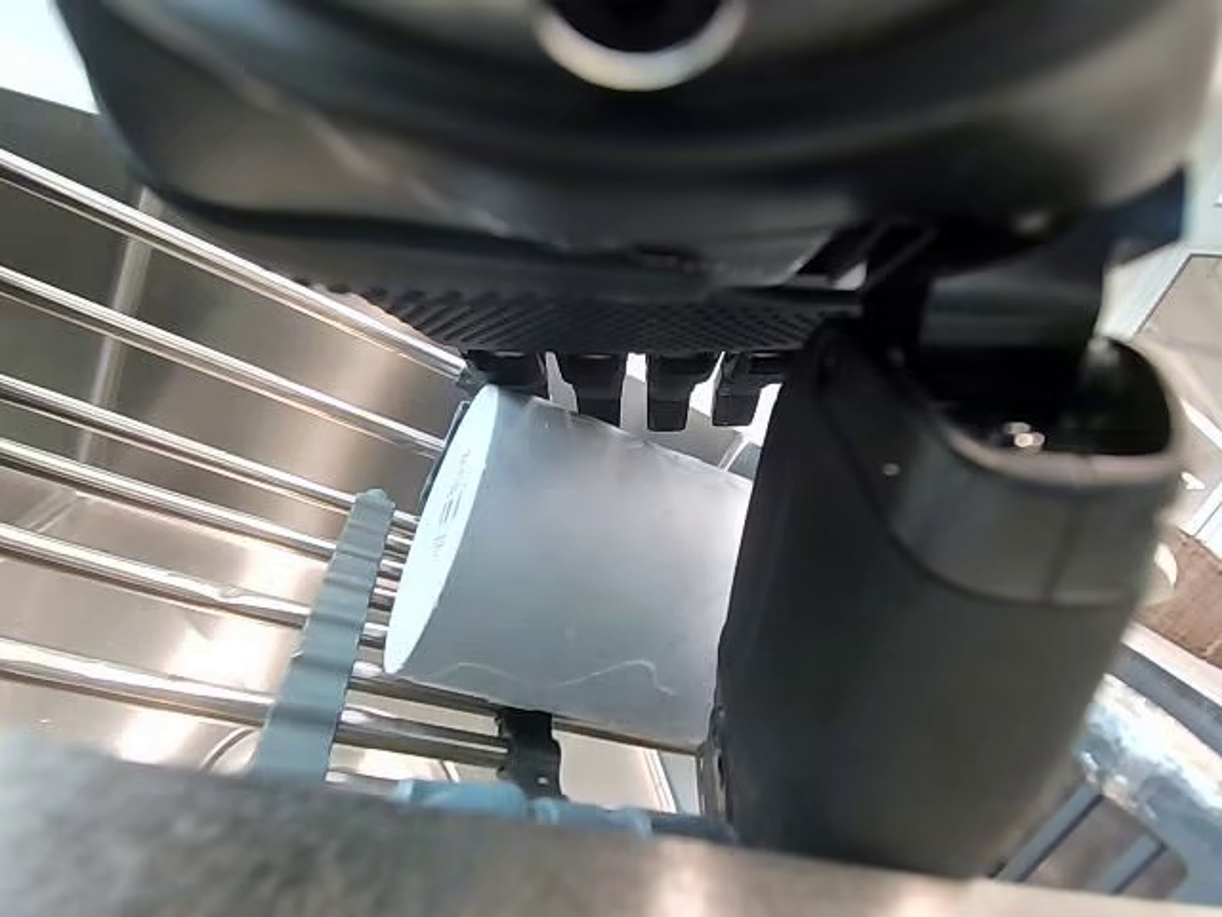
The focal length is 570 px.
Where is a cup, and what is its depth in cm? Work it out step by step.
Position in the image: (575, 572)
Edges: (539, 710), (611, 428)
Apparent size = sqrt((611 - 539)^2 + (710 - 428)^2) = 291 px
Physical size ≈ 5.6 cm
Distance = focal length * physical size / apparent size = 570 * 5.6 / 291 = 11.0 cm
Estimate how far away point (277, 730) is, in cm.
8.2
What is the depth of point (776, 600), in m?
0.06
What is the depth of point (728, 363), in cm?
11.1
